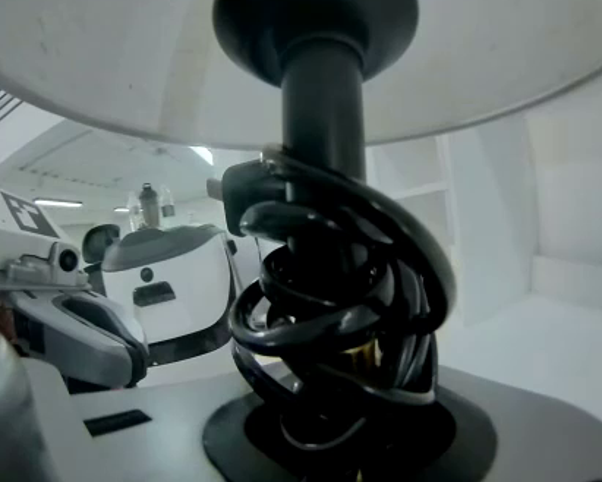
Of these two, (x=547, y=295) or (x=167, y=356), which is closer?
(x=547, y=295)

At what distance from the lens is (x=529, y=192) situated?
28.7 cm

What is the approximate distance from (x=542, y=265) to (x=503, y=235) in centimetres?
14.2

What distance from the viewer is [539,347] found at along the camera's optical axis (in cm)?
17.6

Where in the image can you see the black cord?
[337,299]

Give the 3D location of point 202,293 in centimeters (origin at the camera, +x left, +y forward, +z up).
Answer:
(38.0, 84.6, -19.8)

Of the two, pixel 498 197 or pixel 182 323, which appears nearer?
pixel 498 197

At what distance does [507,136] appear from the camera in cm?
27.1

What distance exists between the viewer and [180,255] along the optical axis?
819 mm

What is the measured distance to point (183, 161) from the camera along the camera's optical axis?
3.176 metres

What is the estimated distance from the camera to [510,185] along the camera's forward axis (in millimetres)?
279

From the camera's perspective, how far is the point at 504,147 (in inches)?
10.71

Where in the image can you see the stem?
(324, 103)

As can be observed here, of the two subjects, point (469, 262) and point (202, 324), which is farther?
point (202, 324)

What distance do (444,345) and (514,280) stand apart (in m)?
0.211

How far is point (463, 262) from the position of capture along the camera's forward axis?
0.281 metres

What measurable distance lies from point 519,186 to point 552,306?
0.802ft

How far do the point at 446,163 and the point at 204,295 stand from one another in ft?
2.906

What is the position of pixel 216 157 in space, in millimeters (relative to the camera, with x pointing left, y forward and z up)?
(621, 1546, 583)
